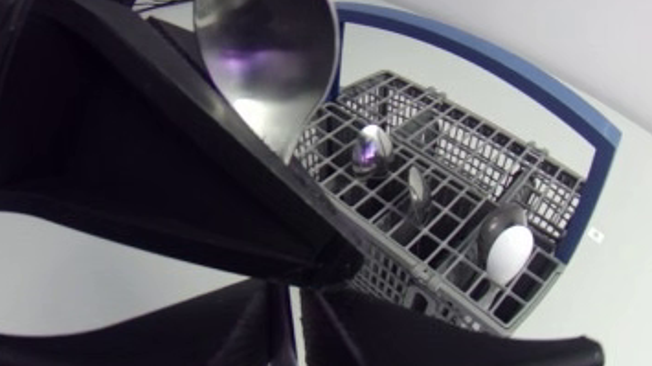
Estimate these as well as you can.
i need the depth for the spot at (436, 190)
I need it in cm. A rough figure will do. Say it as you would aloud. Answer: Twenty-seven centimetres
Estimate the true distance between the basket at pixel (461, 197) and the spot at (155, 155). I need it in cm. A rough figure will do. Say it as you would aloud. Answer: Twenty-two centimetres
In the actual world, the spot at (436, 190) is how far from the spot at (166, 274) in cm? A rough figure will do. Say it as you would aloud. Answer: Twenty-five centimetres
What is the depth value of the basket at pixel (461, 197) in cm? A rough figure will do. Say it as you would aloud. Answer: Twenty-six centimetres
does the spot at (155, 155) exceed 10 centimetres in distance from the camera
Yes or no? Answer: No
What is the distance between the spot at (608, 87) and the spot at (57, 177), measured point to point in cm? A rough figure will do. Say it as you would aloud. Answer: Sixty-nine centimetres
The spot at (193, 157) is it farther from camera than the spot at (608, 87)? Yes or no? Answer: No
